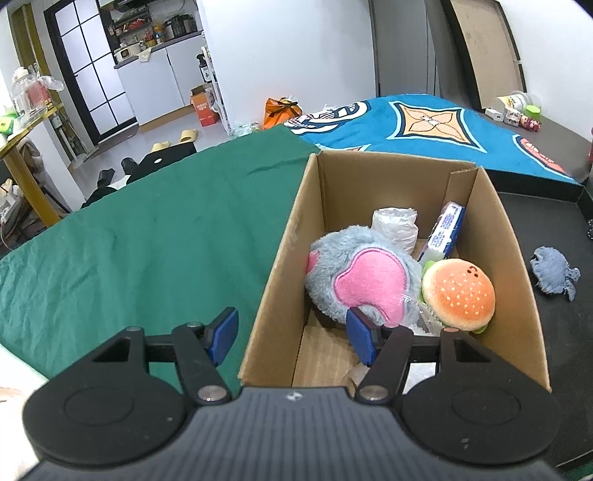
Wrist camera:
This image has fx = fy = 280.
Could you check which is nearer to the camera, the surface at (147,135) or the surface at (209,446)? Format: JSON
Answer:
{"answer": "surface at (209,446)"}
Could you check which is nearer to the camera, the surface at (328,187) or the surface at (143,267)? Format: JSON
Answer:
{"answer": "surface at (328,187)"}
Could you check which is nearer to the camera, the surface at (272,23) or the surface at (340,137)? Format: JSON
Answer:
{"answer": "surface at (340,137)"}
